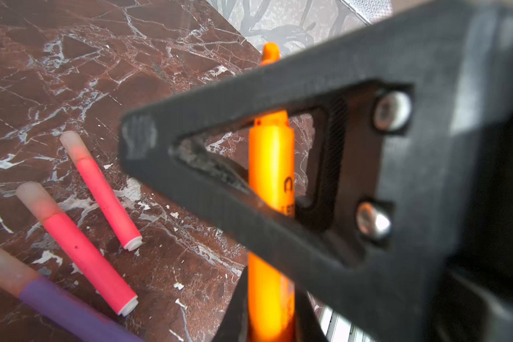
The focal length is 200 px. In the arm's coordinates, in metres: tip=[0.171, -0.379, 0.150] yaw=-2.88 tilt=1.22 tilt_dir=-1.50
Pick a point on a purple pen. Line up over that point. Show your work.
Purple pen: at (61, 305)
Where the gripper would land: (202, 313)
Error right in the image ≈ -0.104 m
Error up in the image ≈ 0.000 m
Image right, in the arm's axes = (cos(yaw), sin(yaw)) = (cos(-2.88), sin(-2.88)) = (-0.966, -0.259)
Image up, in the arm's axes = (-sin(yaw), cos(yaw)) = (0.259, -0.966)
Move = error right · image right + error up · image up = -0.104 · (-0.966, -0.259) + 0.000 · (0.259, -0.966) = (0.100, 0.027) m
New position = tip + move = (0.171, -0.379) + (0.100, 0.027) = (0.271, -0.352) m
Length of the move = √(0.100² + 0.027²) = 0.104 m
Lined up before moving (within 0.02 m)? 0.104 ≥ 0.02, so no
